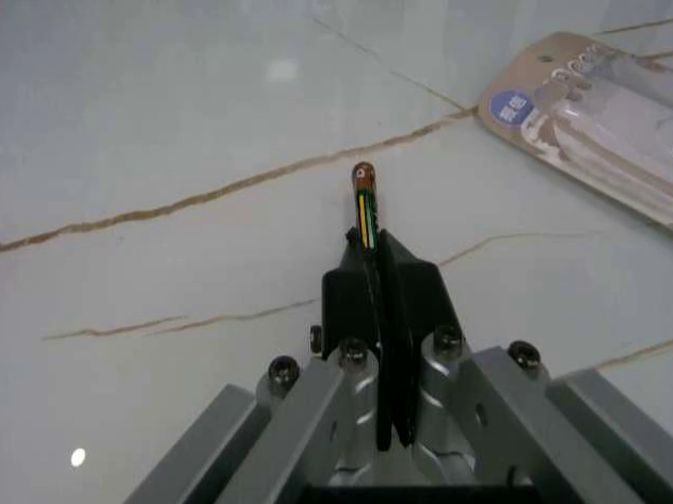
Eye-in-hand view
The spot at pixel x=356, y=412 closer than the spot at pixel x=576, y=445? No.
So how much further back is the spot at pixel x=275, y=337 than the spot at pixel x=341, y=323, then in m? The spot at pixel x=275, y=337 is farther by 0.057 m.
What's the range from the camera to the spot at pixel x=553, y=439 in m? 0.062 m or so.
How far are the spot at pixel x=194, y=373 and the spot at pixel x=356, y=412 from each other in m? Looks like 0.093 m.
